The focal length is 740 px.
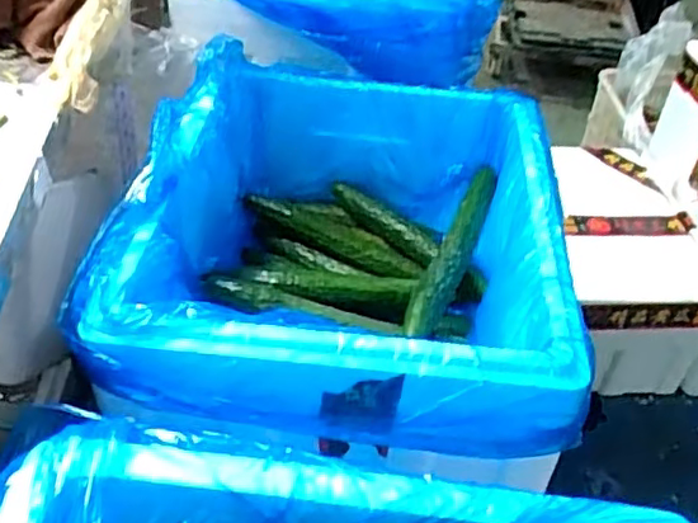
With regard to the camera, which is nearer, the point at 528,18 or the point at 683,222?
the point at 683,222

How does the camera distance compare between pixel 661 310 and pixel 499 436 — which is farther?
pixel 661 310

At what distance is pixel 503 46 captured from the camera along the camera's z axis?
2.402 metres

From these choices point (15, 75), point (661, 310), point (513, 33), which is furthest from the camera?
point (513, 33)

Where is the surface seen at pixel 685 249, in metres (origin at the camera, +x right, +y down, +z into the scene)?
(0.565, -0.020, 1.245)

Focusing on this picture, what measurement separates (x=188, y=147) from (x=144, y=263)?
16.2 cm

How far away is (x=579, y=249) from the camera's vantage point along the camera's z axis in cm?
122.3

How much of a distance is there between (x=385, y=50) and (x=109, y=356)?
0.557 meters

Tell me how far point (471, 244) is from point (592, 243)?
0.528m

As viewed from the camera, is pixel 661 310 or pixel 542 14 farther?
pixel 542 14

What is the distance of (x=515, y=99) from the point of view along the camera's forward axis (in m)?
0.832

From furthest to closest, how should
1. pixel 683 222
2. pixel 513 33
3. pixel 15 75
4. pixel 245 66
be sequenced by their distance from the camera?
pixel 513 33 → pixel 683 222 → pixel 245 66 → pixel 15 75

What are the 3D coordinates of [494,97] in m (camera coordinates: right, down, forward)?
(0.165, -0.187, 0.843)

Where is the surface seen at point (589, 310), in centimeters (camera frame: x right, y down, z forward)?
(37.9, 7.7, 117.1)

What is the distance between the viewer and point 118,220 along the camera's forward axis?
628 mm

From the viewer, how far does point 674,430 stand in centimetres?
129.0

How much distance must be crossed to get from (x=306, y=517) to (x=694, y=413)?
1.089 m

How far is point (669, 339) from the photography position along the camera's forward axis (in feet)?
3.959

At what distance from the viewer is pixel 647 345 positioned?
1.219m

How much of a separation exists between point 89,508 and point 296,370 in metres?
0.190

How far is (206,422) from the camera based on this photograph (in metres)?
0.567

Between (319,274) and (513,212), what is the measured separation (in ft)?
0.716

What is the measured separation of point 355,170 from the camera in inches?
35.89
